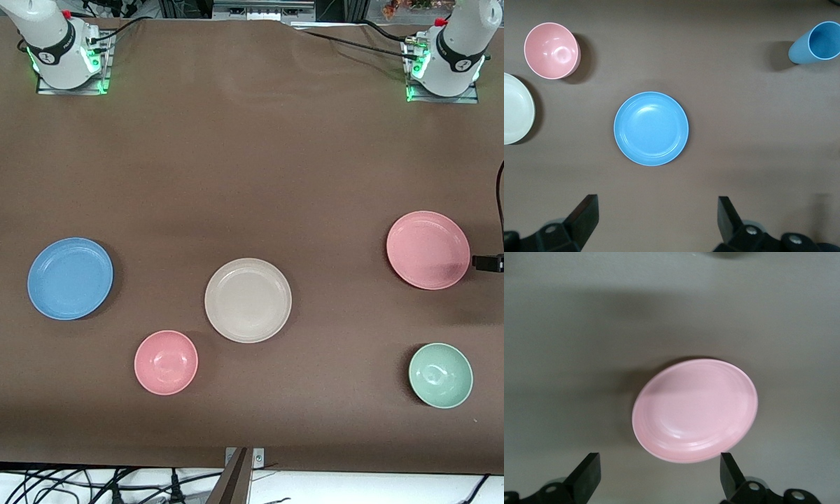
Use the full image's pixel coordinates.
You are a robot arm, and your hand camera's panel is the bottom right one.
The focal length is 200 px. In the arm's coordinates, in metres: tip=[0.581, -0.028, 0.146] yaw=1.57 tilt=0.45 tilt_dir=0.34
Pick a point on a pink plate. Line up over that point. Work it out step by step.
Pink plate: pixel (695, 410)
Where the gripper would land: (648, 371)
Error right in the image: about 0.072 m
Error up in the image: about -0.078 m
Image right, in the arm's axes = (cos(yaw), sin(yaw)) = (cos(1.57), sin(1.57)) = (0.001, 1.000)
Image up, in the arm's axes = (-sin(yaw), cos(yaw)) = (-1.000, 0.001)
Move = error right * image right + error up * image up = 0.072 * (0.001, 1.000) + (-0.078) * (-1.000, 0.001) = (0.078, 0.072) m
Target = tip + move = (0.581, -0.028) + (0.078, 0.072) = (0.659, 0.044) m
Length of the move = sqrt(0.078^2 + 0.072^2) = 0.106 m
Lined up already (within 0.02 m)? 0.106 >= 0.02, so no
